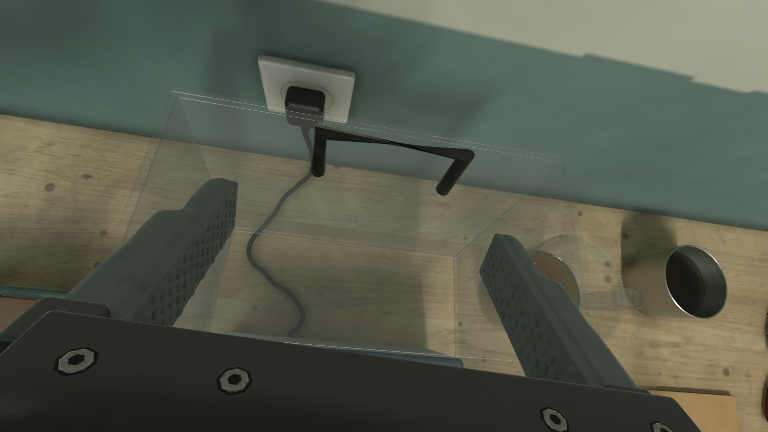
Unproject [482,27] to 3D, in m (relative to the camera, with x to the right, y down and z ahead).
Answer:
(0.072, -0.137, 0.278)

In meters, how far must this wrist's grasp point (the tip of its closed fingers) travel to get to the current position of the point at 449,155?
0.059

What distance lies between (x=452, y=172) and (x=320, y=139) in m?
0.068

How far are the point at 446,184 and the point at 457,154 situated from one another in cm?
2.5

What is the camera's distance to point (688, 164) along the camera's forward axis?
45.4 centimetres

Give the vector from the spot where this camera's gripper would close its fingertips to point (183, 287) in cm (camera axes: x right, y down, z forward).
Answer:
(-4.7, 1.4, -5.0)

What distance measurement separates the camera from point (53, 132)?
49.1 cm

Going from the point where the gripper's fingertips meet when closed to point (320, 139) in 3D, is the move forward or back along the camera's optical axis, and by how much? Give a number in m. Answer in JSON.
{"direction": "forward", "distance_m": 0.021}

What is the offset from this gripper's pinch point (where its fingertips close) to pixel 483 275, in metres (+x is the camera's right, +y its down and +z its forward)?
(0.047, 0.019, 0.005)

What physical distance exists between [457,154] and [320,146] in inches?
2.56

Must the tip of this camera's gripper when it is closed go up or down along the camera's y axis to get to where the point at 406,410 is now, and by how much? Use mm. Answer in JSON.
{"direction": "down", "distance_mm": 24}

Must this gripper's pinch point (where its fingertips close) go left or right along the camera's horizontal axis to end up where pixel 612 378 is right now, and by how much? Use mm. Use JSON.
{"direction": "right", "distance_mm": 62}

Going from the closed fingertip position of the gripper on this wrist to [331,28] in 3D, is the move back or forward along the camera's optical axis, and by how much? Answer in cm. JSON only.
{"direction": "forward", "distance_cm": 14.0}

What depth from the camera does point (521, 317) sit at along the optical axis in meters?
0.124

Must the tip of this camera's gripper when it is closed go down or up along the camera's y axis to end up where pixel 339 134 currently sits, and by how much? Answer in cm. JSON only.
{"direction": "up", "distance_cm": 4.2}

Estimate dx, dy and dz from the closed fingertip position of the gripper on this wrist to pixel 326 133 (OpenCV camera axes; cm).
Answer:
(-1.9, -4.3, 2.0)

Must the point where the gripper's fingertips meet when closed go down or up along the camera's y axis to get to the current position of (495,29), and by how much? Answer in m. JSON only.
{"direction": "up", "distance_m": 0.141}

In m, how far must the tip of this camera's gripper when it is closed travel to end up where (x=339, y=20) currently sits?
0.202

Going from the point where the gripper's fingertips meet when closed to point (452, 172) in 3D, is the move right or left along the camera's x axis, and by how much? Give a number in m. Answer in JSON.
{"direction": "right", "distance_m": 0.041}

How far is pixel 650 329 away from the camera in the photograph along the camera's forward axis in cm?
57.5
